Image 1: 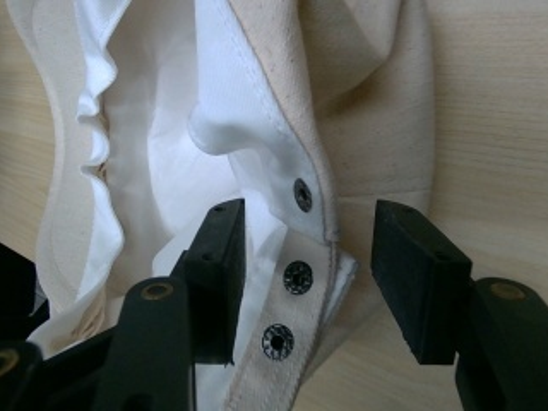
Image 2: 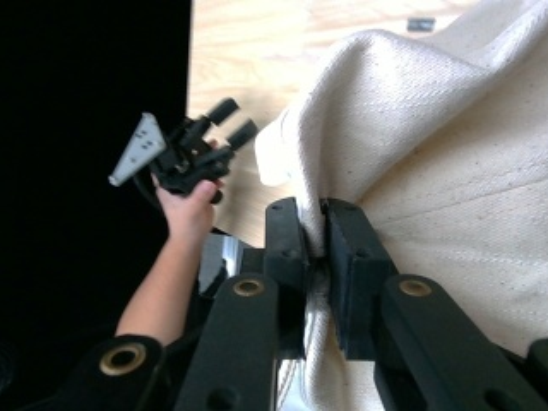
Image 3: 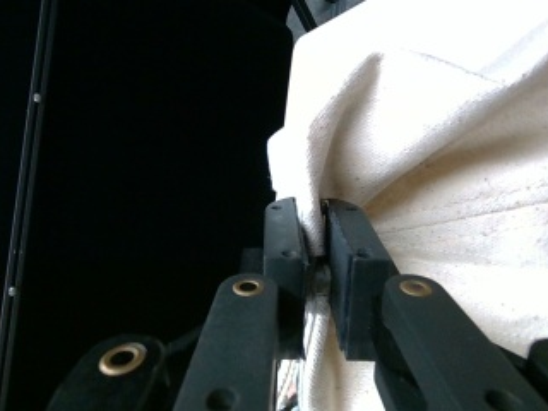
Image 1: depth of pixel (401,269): 8.3 centimetres
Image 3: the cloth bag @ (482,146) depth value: 12.7 centimetres
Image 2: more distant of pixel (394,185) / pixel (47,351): Pixel (47,351)
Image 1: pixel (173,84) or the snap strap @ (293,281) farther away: Pixel (173,84)
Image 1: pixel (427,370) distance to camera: 14.9 centimetres
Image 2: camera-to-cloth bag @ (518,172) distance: 12.3 centimetres
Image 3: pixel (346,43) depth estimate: 57.3 centimetres
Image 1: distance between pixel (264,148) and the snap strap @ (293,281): 3.9 centimetres
